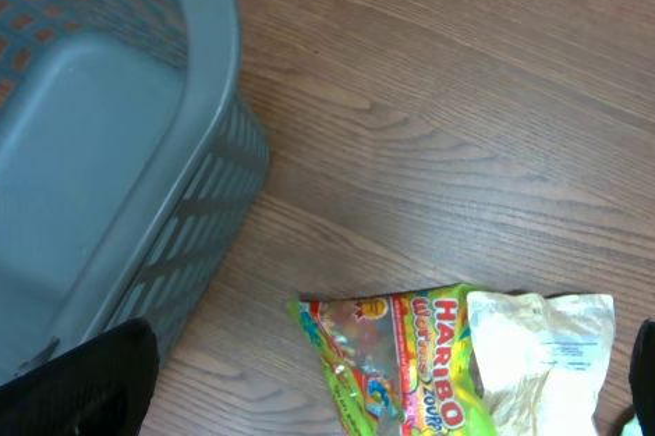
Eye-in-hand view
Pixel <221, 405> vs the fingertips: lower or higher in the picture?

lower

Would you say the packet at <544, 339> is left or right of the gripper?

right

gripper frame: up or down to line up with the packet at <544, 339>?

down

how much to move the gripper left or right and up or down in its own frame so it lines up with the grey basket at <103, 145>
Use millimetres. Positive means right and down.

(-278, 82)

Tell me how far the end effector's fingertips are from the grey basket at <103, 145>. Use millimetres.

443

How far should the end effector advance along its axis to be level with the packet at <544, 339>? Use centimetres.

21.8

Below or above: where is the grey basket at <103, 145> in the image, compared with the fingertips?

above

